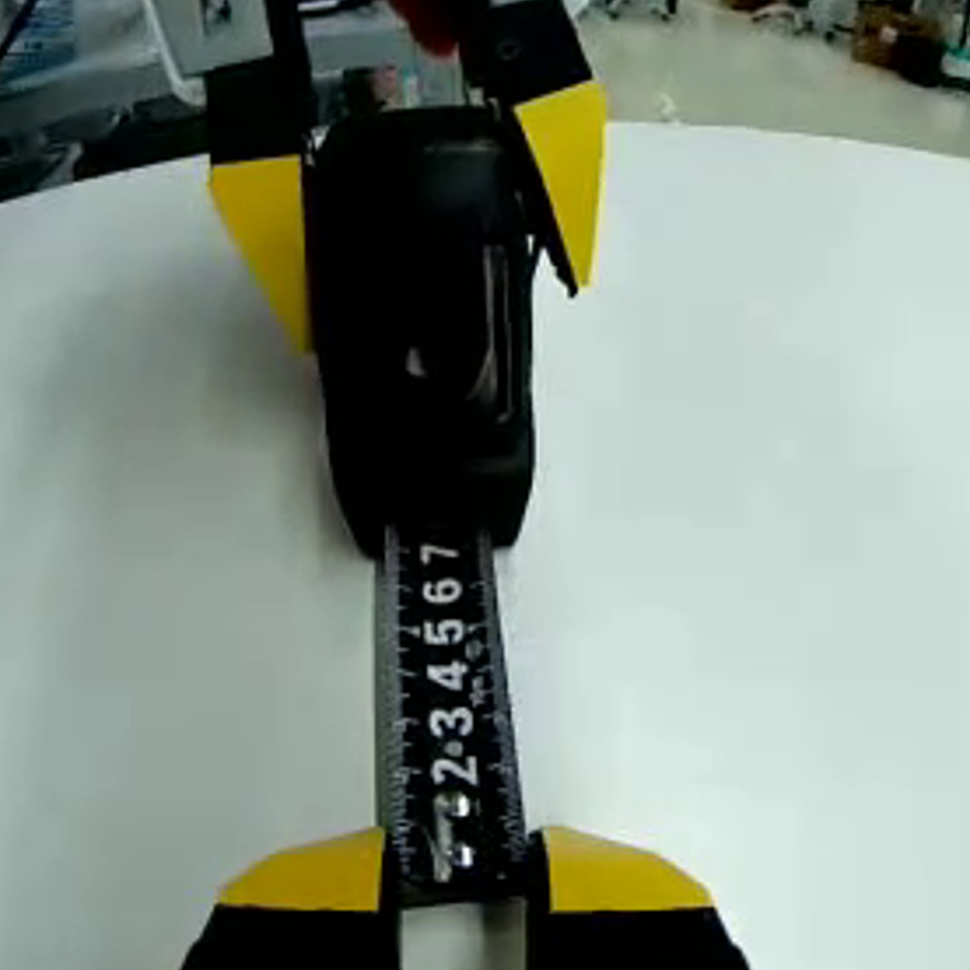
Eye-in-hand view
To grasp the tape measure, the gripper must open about 0.024 metres.
